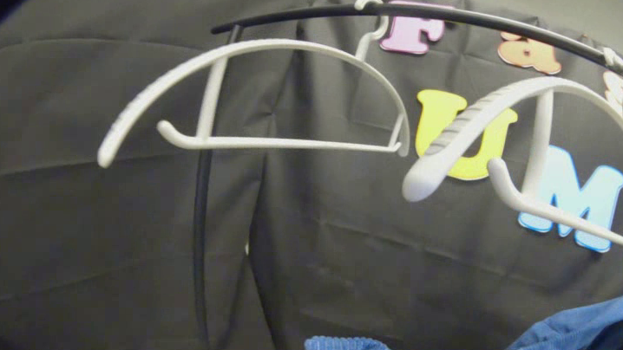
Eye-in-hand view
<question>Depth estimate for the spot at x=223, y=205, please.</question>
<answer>32.9 inches or so.</answer>
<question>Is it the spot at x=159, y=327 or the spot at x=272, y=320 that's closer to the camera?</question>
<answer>Closer: the spot at x=159, y=327</answer>
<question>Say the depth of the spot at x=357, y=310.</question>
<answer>Around 29.6 inches.</answer>
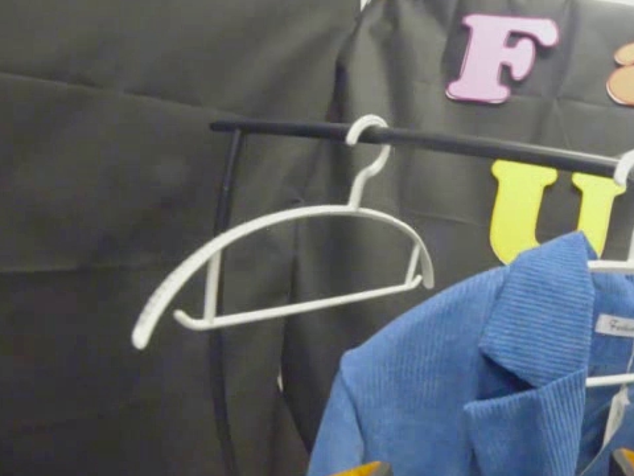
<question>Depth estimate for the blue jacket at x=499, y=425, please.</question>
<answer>7.7 inches or so.</answer>
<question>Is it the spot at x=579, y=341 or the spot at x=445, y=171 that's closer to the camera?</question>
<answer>Closer: the spot at x=579, y=341</answer>
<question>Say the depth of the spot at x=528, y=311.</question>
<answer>Around 7.8 inches.</answer>
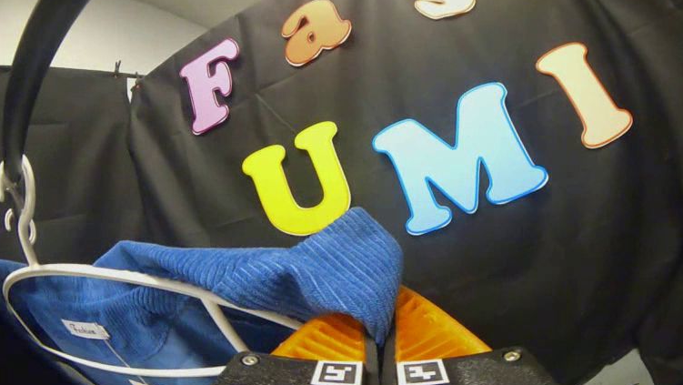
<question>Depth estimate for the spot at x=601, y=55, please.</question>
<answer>18.0 inches or so.</answer>
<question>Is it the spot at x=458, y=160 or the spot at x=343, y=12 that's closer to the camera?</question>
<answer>Closer: the spot at x=458, y=160</answer>
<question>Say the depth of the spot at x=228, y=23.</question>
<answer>Around 35.7 inches.</answer>
